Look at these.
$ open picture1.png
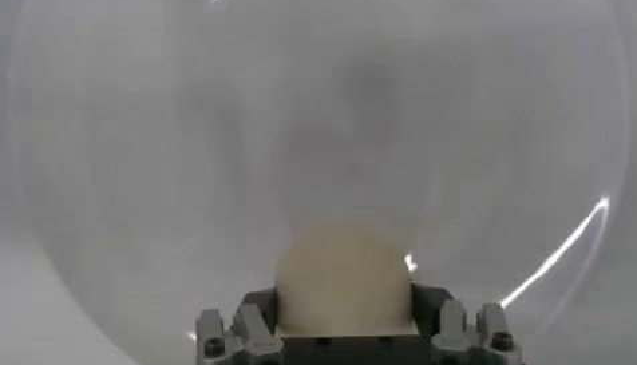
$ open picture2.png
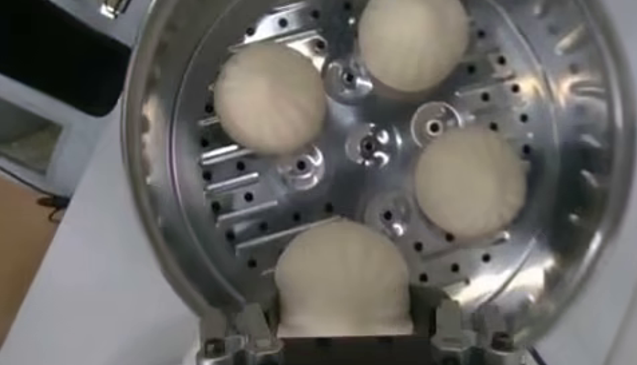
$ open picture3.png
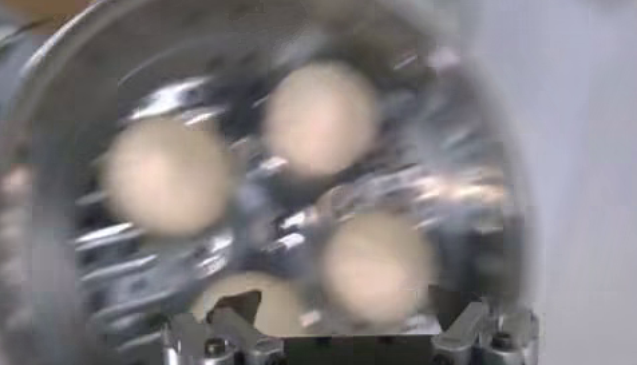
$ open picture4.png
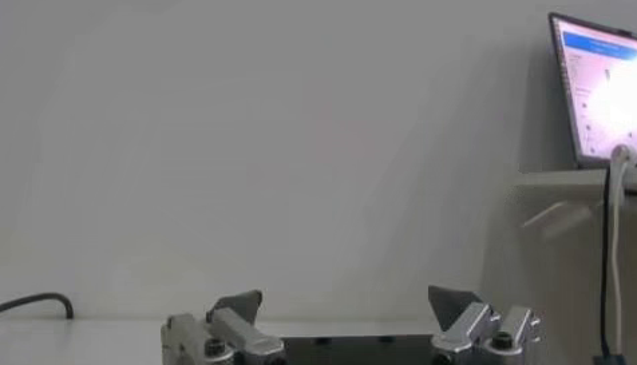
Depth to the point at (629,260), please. 31.5 inches
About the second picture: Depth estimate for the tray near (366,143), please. 12.9 inches
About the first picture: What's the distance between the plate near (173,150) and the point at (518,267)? 8.0 inches
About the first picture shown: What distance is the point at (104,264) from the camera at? 9.3 inches
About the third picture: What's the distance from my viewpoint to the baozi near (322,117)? 11.7 inches
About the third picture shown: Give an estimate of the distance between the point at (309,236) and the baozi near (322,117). 3.3 inches
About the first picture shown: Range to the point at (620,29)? 9.9 inches
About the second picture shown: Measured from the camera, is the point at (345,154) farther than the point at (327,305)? yes
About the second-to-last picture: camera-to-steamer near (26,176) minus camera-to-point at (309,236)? -2.9 inches
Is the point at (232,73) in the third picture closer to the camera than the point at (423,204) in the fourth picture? yes
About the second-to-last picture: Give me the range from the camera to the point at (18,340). 7.8 inches
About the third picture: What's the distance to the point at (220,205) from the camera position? 10.9 inches
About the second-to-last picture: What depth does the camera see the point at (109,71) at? 11.0 inches
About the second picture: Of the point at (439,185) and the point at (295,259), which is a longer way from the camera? the point at (439,185)
